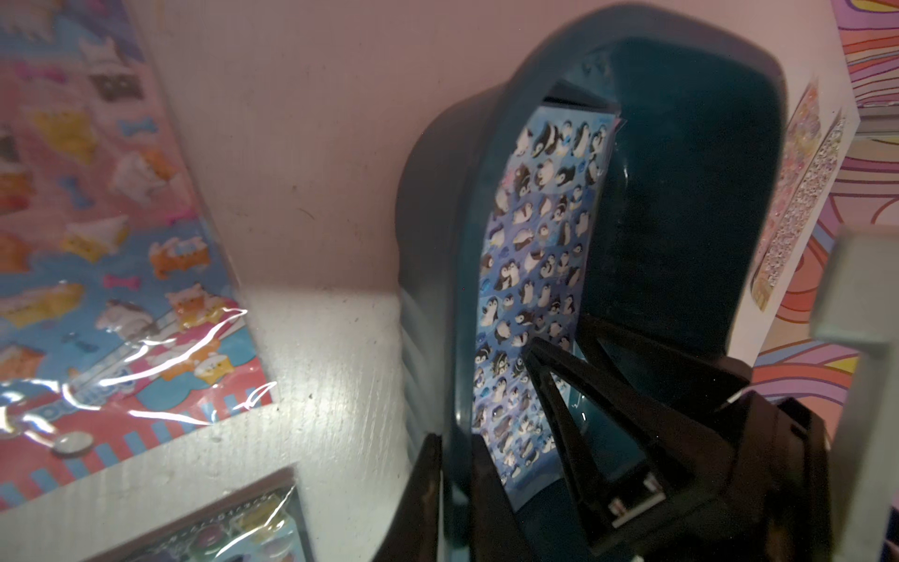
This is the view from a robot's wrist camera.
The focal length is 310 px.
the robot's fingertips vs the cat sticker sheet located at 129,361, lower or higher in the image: lower
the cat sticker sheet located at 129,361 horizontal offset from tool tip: left by 3.6 in
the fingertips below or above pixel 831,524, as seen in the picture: above
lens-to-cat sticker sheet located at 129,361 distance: 3.5 in
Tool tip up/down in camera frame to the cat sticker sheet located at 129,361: up
